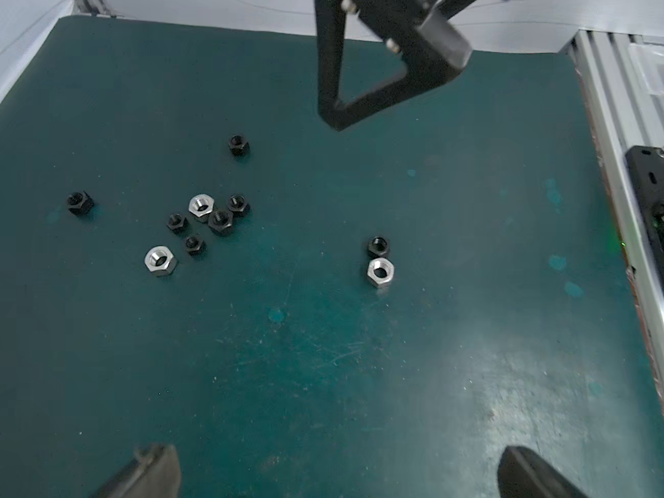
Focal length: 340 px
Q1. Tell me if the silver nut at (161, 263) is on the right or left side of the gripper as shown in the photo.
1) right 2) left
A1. 2

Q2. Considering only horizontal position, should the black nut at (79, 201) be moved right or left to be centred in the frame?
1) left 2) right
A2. 2

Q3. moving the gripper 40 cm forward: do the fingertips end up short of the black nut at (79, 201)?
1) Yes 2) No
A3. 2

